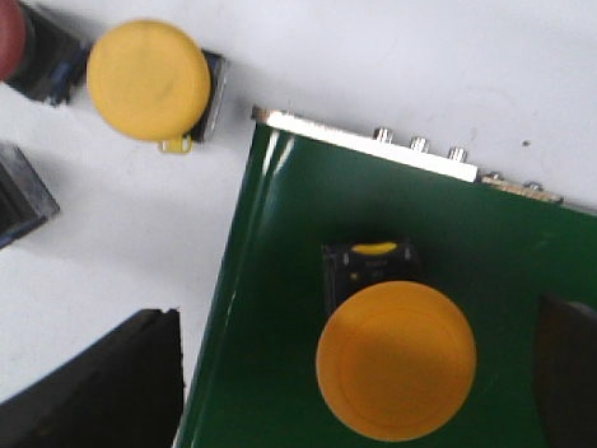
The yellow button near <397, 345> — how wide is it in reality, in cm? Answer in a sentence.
The yellow button near <397, 345> is roughly 4.1cm across.
